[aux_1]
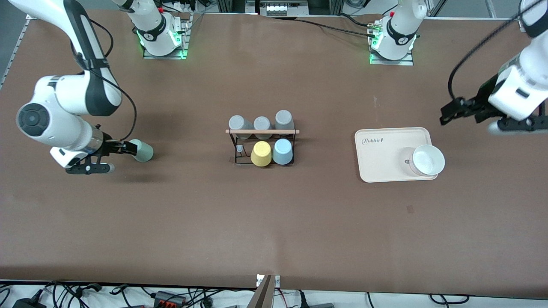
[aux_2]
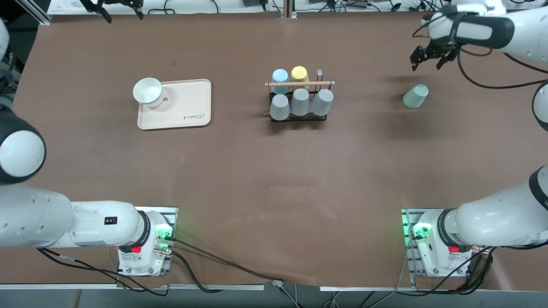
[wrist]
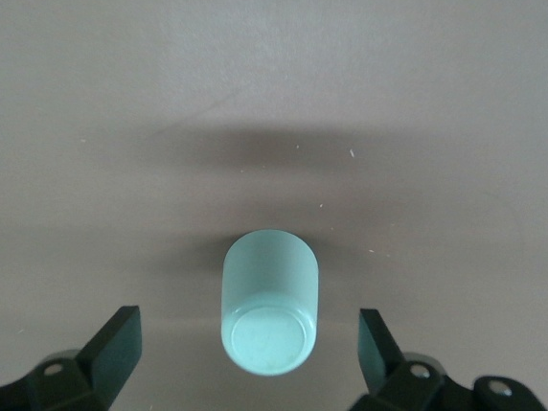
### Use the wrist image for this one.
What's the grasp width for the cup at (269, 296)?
about 0.063 meters

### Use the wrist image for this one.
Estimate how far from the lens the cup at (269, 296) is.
about 0.214 meters

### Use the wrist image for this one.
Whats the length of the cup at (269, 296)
about 0.101 meters

